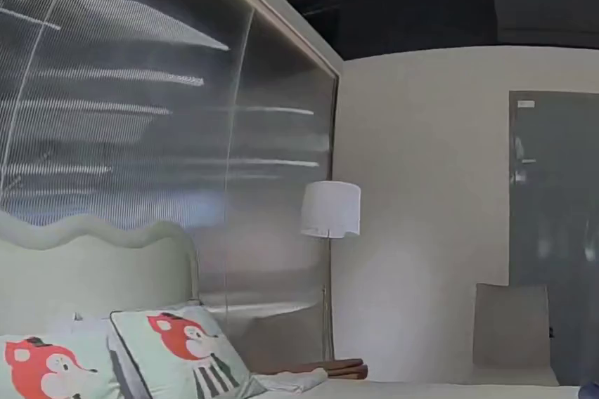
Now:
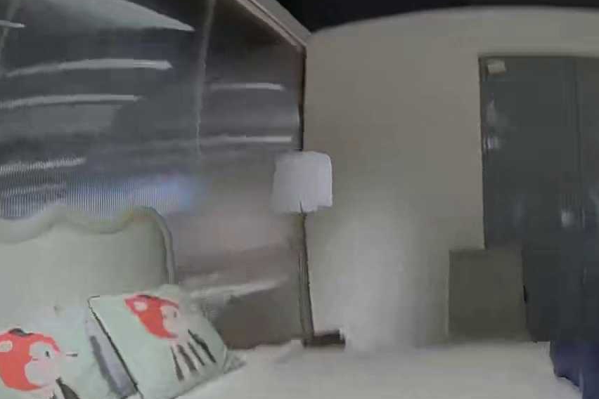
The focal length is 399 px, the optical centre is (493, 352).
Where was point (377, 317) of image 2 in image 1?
[401, 347]
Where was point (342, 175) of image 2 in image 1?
[370, 205]
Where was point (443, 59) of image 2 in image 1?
[474, 94]
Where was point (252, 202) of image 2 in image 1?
[279, 225]
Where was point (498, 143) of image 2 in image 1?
[524, 177]
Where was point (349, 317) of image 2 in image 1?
[373, 344]
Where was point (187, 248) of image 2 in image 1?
[213, 266]
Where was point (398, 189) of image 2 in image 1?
[425, 221]
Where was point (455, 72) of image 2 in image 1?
[485, 106]
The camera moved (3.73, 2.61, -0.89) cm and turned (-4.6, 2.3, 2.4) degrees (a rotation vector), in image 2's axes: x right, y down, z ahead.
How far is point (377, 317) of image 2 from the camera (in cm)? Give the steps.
In image 1: (401, 347)
Lens distortion: small
Corrected for the turn = (401, 347) rotated by (4.6, -2.3, -2.4) degrees = (383, 319)
Shift in x = 383 - 377 = 6 px, too small to triangulate
Depth ≈ 285.7 cm
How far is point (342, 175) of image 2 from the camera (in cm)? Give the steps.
In image 1: (370, 205)
Lens distortion: too large to triangulate
Depth ≈ 263.4 cm
